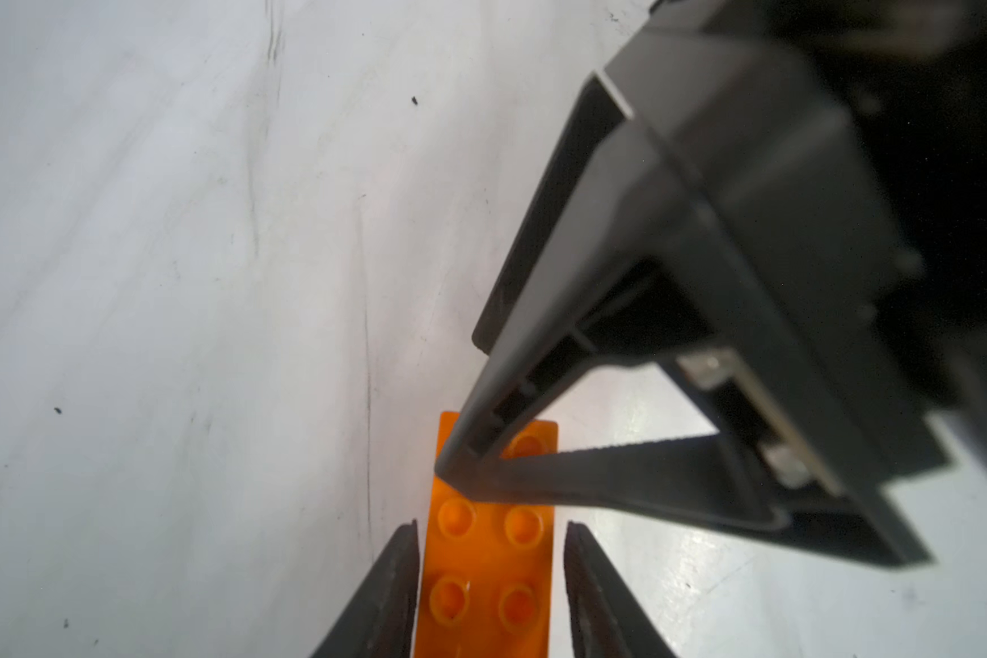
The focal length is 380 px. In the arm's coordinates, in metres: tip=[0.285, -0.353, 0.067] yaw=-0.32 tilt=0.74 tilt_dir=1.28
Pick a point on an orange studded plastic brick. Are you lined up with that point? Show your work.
Orange studded plastic brick: pixel (485, 597)
Going straight down, the gripper lands at: (494, 547)
Offset right in the image ≈ -0.002 m
Offset up in the image ≈ -0.008 m
Image right, in the arm's axes = (cos(yaw), sin(yaw)) = (cos(-0.32), sin(-0.32)) = (0.949, -0.315)
Image up, in the arm's axes = (-sin(yaw), cos(yaw)) = (0.315, 0.949)
Move = offset right * image right + offset up * image up = -0.002 * (0.949, -0.315) + (-0.008) * (0.315, 0.949) = (-0.004, -0.007) m
Goal = tip + move = (0.285, -0.353) + (-0.004, -0.007) = (0.281, -0.360) m
Length of the move = sqrt((-0.004)^2 + (-0.007)^2) = 0.008 m
Lined up (within 0.02 m)? 0.008 < 0.02, so yes
